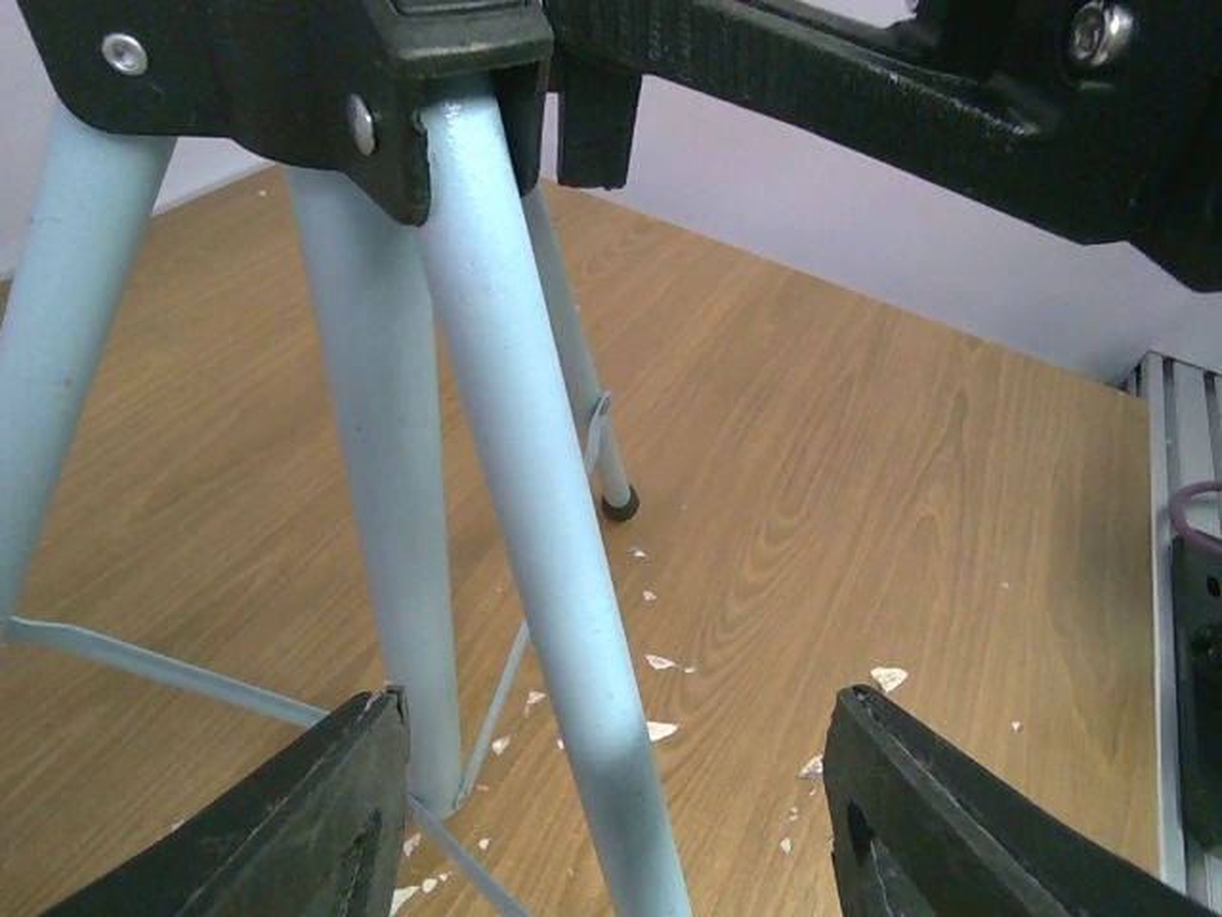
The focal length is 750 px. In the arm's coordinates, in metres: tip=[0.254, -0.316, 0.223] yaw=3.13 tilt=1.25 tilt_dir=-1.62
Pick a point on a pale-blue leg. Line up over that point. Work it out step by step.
Pale-blue leg: at (478, 253)
Where the gripper would land: (604, 774)
Error right in the image ≈ -0.021 m
Error up in the image ≈ 0.034 m
Image right, in the arm's axes = (cos(yaw), sin(yaw)) = (cos(3.13), sin(3.13)) = (-1.000, 0.012)
Image up, in the arm's axes = (-sin(yaw), cos(yaw)) = (-0.012, -1.000)
Move = error right × image right + error up × image up = -0.021 × (-1.000, 0.012) + 0.034 × (-0.012, -1.000) = (0.021, -0.034) m
Goal = tip + move = (0.254, -0.316) + (0.021, -0.034) = (0.275, -0.350) m
Distance to move = √(0.021² + (-0.034)²) = 0.040 m
Lined up before the move (within 0.02 m)? 0.040 ≥ 0.02, so no
